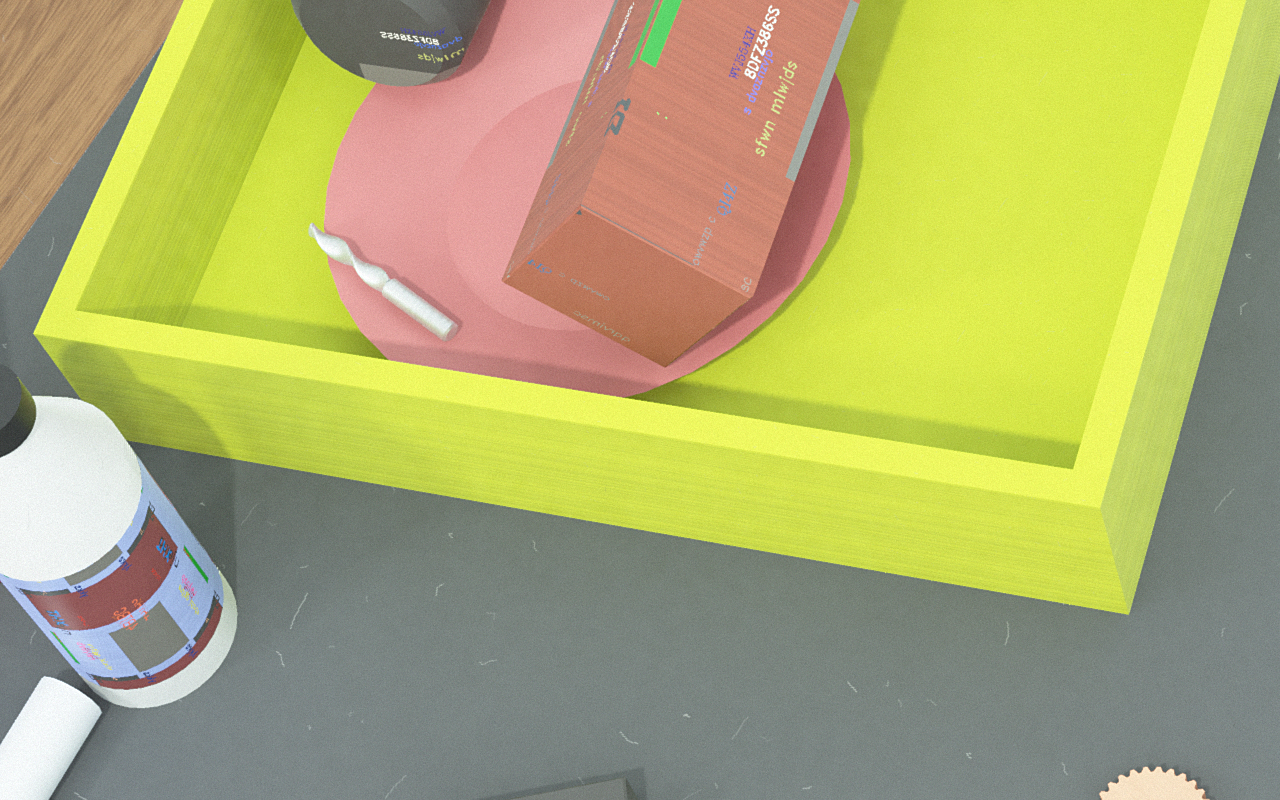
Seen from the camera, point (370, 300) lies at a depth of 1.32m.
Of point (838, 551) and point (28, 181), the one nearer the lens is point (838, 551).
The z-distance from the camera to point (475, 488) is 1.27m.
